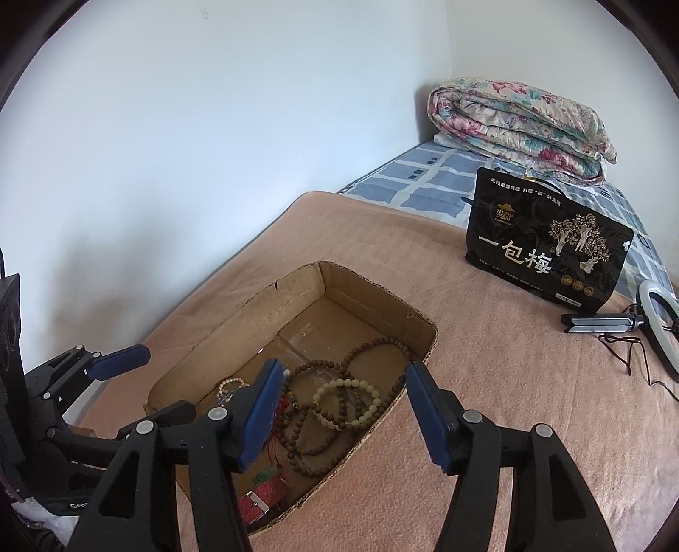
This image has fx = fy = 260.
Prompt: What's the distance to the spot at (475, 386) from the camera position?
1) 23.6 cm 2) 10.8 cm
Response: 1

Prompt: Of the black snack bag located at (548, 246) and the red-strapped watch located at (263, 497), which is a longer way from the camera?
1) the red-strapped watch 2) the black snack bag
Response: 2

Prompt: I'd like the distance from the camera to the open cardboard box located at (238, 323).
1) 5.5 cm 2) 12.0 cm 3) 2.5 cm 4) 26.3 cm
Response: 4

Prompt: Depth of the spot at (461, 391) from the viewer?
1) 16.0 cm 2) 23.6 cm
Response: 2

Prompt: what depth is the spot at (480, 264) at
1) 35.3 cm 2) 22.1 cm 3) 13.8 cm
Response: 1

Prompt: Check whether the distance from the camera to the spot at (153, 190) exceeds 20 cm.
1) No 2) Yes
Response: 2

